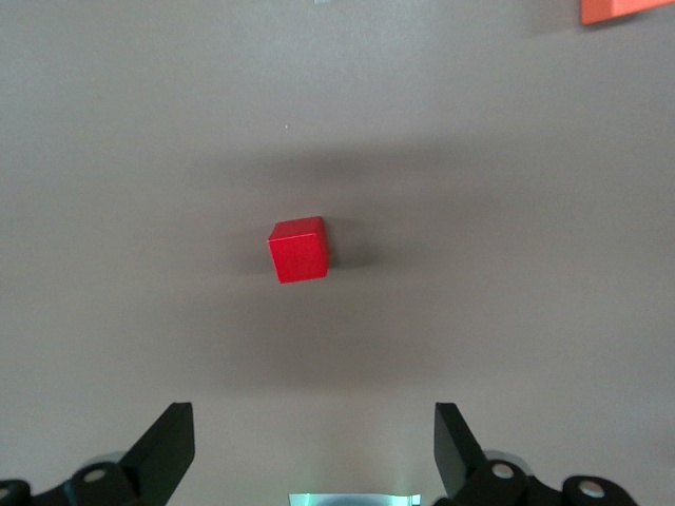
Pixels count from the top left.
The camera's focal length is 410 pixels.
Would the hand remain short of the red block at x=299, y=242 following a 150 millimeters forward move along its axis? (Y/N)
Y
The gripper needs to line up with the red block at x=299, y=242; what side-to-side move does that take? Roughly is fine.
left 29 millimeters
